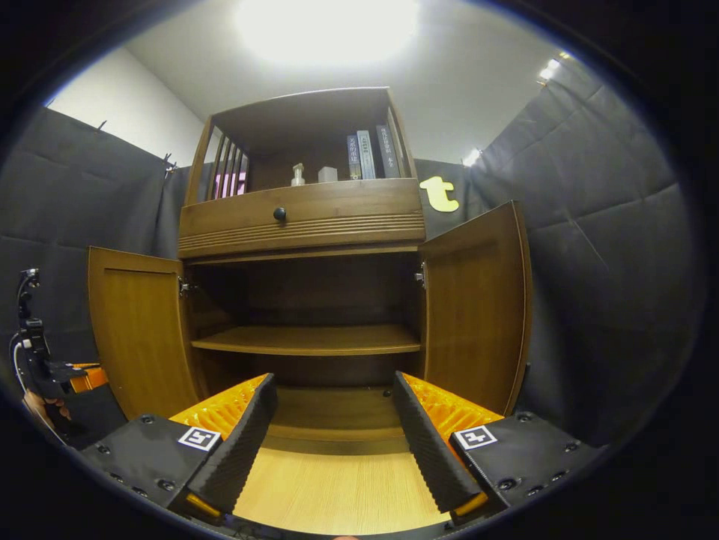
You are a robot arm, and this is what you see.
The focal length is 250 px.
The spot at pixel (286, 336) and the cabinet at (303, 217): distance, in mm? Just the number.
332
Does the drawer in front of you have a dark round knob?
Yes, there is a dark round knob on the front of the drawer.
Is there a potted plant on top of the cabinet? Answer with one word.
No
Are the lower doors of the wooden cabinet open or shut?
Both of the cabinet's lower doors are open.
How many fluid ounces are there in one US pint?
There are 16 US fluid ounces in one US pint.
